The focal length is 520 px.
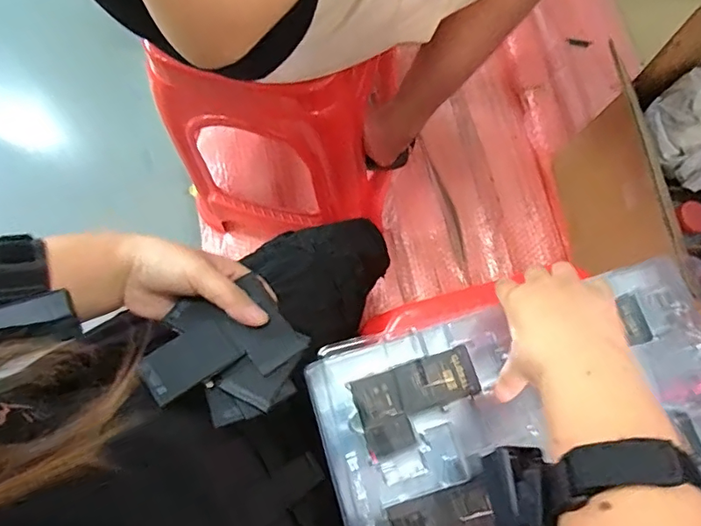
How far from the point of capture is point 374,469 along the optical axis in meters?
0.42

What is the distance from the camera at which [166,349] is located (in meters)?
0.36

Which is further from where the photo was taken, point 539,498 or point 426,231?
point 426,231

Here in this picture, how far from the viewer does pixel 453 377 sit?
433mm

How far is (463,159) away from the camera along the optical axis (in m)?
1.14

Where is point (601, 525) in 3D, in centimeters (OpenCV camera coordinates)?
(10.9, 11.4, 22.4)

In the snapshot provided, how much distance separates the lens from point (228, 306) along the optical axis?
369mm

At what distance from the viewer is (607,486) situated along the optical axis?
0.23 meters

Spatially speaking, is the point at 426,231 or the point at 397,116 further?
the point at 426,231

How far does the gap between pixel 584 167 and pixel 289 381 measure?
0.79m

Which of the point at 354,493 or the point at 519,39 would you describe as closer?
the point at 354,493

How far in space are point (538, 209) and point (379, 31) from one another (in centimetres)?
60.9

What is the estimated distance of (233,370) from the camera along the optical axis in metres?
0.36

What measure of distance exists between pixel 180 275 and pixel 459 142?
912mm

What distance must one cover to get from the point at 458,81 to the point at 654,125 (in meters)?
0.31

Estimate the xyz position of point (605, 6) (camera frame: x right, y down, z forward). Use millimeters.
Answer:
(730, -735, 1478)

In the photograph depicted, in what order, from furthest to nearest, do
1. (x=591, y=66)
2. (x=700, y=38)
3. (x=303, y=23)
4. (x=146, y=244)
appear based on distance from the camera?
(x=591, y=66), (x=700, y=38), (x=303, y=23), (x=146, y=244)

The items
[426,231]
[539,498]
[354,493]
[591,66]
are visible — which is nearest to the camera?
[539,498]

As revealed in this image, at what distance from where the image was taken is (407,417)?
428 mm

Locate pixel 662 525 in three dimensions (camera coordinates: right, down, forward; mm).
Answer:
(129, 108, 213)

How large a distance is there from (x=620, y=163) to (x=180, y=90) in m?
0.70

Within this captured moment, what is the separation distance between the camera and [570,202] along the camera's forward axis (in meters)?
0.97
